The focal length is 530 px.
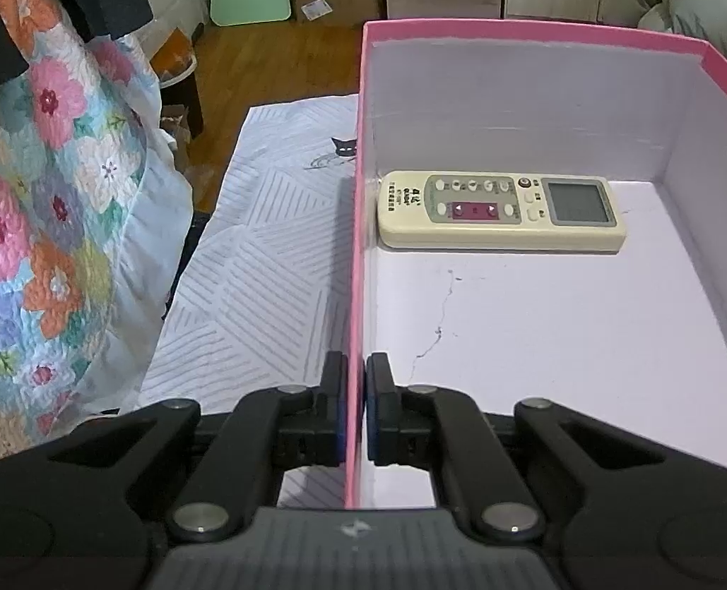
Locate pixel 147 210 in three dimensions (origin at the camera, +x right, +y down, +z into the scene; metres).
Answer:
(-0.451, -0.170, 1.029)

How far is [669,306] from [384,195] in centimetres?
17.4

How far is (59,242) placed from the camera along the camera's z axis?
804 mm

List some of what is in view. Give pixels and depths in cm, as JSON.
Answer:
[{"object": "cover", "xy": [340, 148], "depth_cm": 34.6}]

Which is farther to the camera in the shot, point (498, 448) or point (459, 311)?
point (459, 311)

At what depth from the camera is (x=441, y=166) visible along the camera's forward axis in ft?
1.030

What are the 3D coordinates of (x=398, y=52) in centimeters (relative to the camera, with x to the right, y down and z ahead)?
(1.9, -12.7, 25.6)

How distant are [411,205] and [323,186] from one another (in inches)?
2.58

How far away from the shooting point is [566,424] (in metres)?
0.084

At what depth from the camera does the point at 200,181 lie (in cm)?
145.7

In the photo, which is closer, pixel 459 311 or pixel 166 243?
pixel 459 311

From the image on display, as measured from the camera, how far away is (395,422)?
99 millimetres

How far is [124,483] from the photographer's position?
65 mm

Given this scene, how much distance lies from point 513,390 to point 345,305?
0.310ft

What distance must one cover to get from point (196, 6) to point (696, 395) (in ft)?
7.918

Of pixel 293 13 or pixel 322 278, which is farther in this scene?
pixel 293 13

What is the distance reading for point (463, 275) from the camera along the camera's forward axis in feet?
0.917

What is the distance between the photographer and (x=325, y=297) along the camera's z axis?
0.273 m
